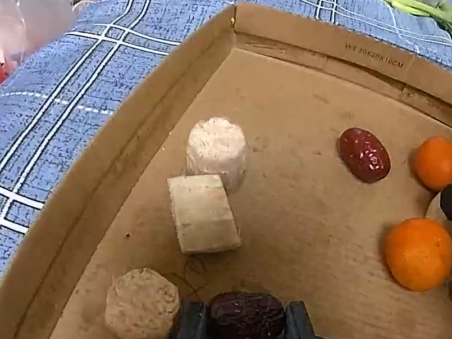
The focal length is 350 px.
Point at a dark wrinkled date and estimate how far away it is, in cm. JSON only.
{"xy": [362, 153], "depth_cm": 16.4}
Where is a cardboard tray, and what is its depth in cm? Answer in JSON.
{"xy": [297, 80], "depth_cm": 21.7}
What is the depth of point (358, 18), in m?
0.297
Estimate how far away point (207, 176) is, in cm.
12.7
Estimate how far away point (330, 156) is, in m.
0.182
